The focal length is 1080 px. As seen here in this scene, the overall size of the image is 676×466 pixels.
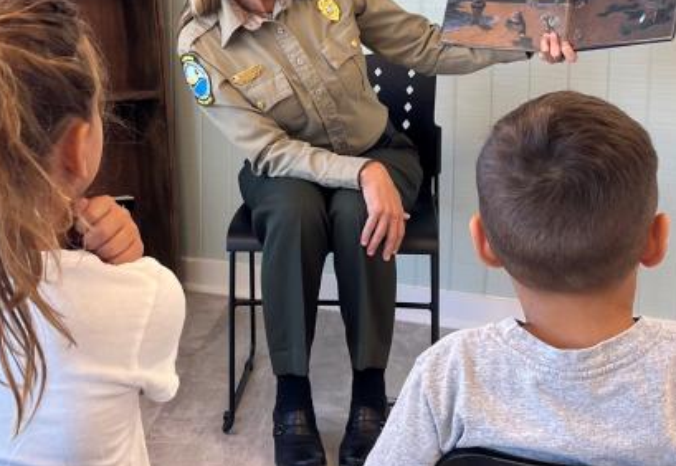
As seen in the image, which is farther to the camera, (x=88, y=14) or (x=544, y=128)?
(x=88, y=14)

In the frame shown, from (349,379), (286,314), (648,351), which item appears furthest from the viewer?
(349,379)

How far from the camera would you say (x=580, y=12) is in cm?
229

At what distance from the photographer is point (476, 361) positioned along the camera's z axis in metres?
0.95

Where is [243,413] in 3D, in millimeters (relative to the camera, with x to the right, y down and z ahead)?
(-217, 416, 2507)

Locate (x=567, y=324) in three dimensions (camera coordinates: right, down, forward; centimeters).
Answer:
(21, 8, 99)

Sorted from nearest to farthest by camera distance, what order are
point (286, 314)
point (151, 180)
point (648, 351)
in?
point (648, 351)
point (286, 314)
point (151, 180)

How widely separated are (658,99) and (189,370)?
1.37 metres

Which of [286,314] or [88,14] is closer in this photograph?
[286,314]

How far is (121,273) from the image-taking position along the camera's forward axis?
0.99 metres

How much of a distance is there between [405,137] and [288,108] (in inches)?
13.5

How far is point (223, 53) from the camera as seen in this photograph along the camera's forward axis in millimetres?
2331

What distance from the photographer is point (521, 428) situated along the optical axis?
93 centimetres

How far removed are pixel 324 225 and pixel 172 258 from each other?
1066mm

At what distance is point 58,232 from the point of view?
1.03 m

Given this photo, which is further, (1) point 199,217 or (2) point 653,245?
(1) point 199,217

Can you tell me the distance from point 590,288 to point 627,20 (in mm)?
1345

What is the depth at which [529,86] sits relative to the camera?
285cm

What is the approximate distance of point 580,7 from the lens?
230cm

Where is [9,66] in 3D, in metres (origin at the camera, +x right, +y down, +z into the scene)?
(-0.29, -0.15, 0.94)

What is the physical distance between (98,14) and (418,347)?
52.4 inches

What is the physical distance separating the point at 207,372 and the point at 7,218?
187 cm

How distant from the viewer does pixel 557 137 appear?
3.14 feet
